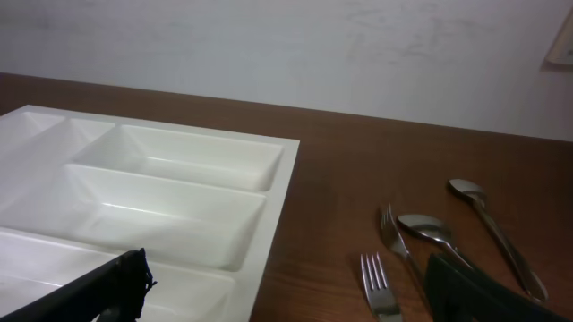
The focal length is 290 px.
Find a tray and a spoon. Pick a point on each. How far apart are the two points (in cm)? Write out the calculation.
Tray: pixel (120, 184), depth ≈ 33.5 cm
Spoon: pixel (470, 192), depth ≈ 40.4 cm
Gap in the image plane ≈ 45.1 cm
Depth gap = 40.4 - 33.5 = 6.9 cm
Distance = sqrt(gap in the image plane^2 + depth gap^2) = sqrt(45.1^2 + 6.9^2) = 45.6 cm
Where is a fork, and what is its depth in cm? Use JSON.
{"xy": [382, 303], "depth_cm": 26.2}
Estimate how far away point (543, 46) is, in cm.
48.7
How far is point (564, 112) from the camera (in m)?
0.538
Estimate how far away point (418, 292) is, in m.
0.273
